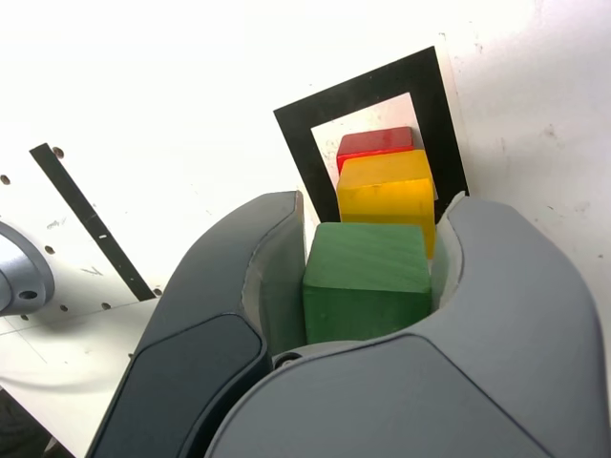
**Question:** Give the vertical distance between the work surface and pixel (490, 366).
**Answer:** Approx. 18.5 cm

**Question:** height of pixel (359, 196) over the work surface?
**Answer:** Approx. 7.9 cm

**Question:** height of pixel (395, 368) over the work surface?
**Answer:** Approx. 18.7 cm

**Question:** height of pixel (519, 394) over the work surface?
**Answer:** Approx. 18.9 cm

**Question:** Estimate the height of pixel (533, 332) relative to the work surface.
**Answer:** Approx. 17.8 cm

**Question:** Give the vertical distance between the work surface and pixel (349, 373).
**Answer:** Approx. 18.8 cm

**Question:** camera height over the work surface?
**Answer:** Approx. 22.9 cm

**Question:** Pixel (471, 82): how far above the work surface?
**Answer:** Approx. 0.0 cm

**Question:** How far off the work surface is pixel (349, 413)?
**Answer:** Approx. 19.5 cm

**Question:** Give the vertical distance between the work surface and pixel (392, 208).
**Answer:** Approx. 8.0 cm

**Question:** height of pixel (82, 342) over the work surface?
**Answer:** Approx. 0.0 cm

